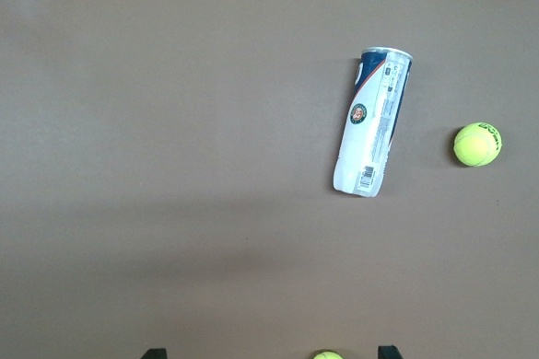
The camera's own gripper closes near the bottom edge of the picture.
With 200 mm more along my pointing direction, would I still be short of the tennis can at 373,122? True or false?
True.
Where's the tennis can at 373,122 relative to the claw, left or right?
right
